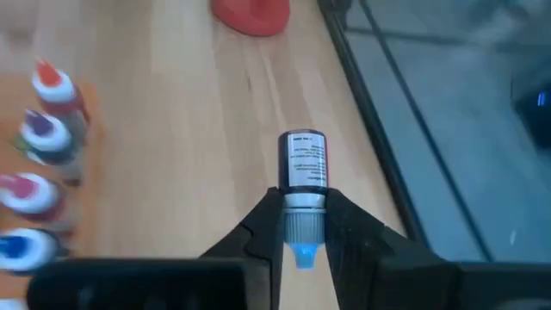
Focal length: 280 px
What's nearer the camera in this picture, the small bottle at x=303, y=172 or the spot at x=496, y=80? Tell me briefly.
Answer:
The small bottle at x=303, y=172, by the look of it.
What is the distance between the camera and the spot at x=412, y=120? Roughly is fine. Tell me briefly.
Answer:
Looks like 1.9 metres.
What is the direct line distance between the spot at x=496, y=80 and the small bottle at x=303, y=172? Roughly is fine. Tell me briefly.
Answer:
That's roughly 3.0 metres.
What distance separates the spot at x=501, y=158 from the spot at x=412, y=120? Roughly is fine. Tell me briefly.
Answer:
They're about 0.7 metres apart.
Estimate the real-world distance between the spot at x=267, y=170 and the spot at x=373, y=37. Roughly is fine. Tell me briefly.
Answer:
Roughly 2.1 metres.
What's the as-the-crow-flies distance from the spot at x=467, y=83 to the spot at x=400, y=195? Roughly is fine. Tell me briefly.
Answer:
approx 2.4 metres
